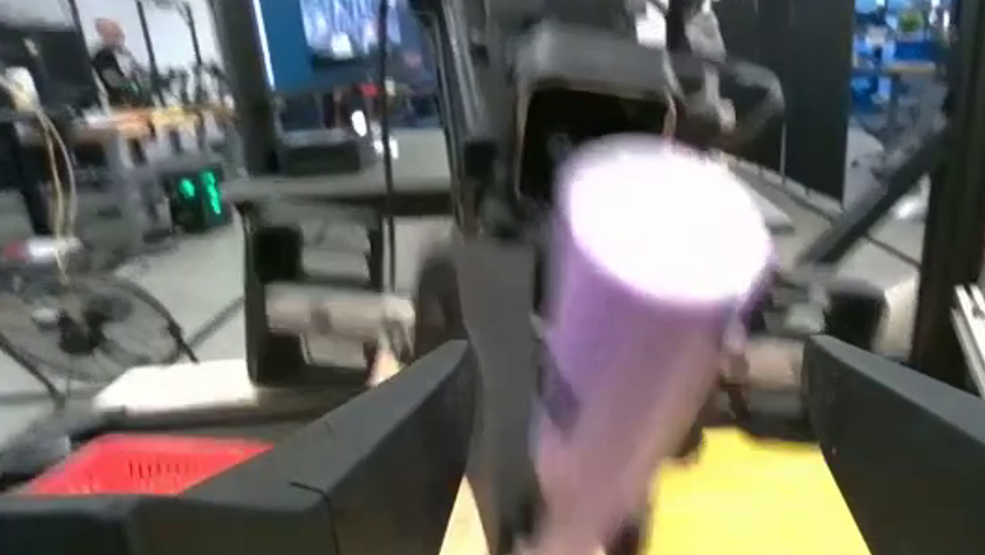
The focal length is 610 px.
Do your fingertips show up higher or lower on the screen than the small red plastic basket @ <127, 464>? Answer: Higher.
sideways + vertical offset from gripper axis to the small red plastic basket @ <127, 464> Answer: Left by 12.2in, down by 8.3in.
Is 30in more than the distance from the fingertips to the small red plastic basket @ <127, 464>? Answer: Yes.
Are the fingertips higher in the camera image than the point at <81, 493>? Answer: Yes.
